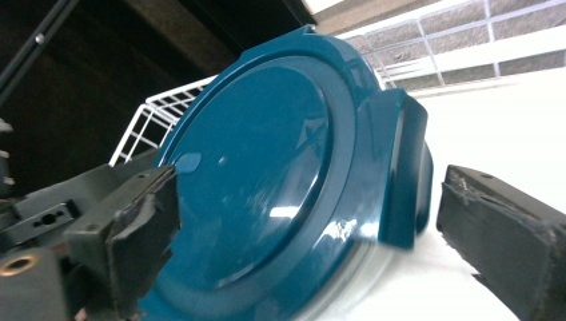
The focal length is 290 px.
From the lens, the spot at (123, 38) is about 111 cm away.
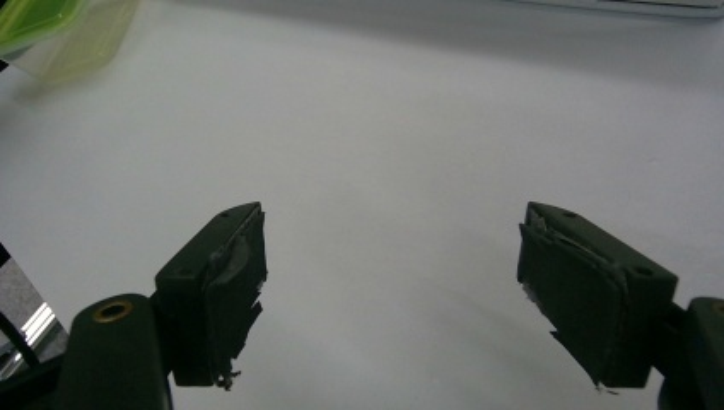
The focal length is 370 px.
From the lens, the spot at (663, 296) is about 6 cm away.
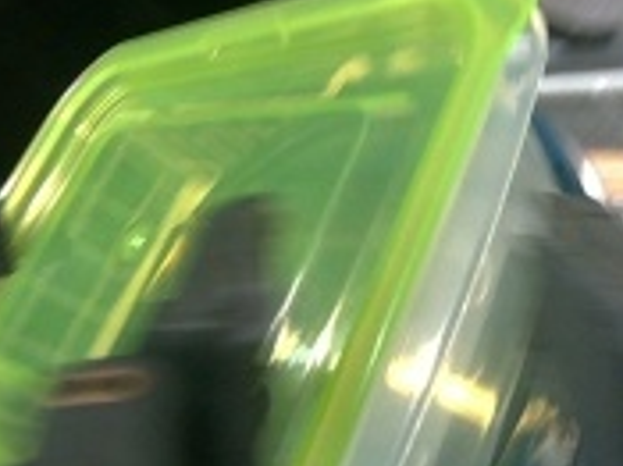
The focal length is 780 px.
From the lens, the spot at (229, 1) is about 145 cm away.
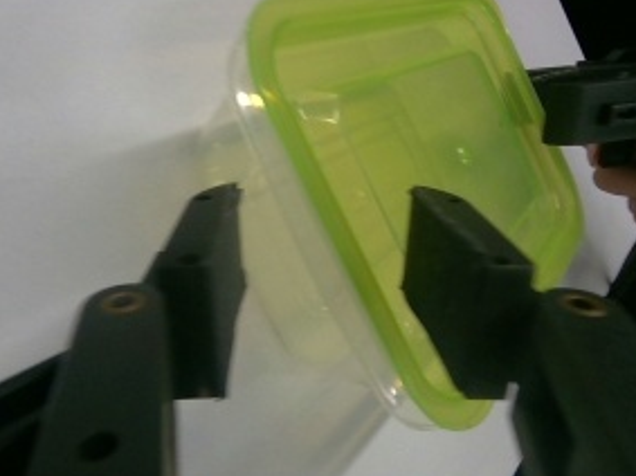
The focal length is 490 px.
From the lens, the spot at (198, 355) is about 7 cm away.
